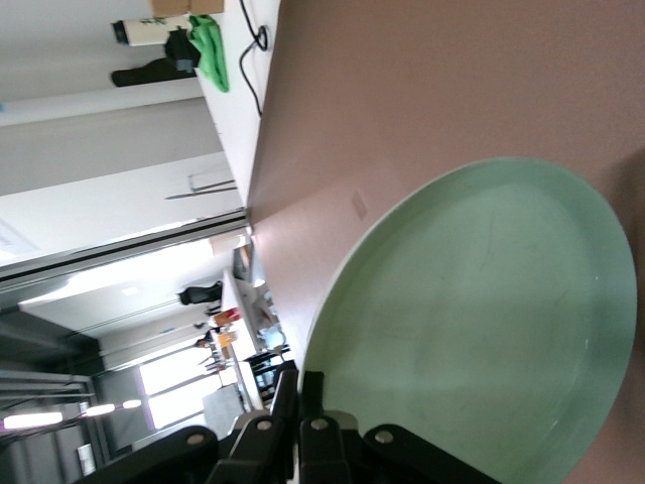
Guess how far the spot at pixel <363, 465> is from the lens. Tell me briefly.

That's 10.7 cm.

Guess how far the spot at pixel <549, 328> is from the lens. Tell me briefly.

That's 17.9 cm.

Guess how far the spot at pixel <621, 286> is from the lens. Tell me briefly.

That's 17.4 cm.

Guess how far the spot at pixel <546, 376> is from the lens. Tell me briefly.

That's 18.5 cm.

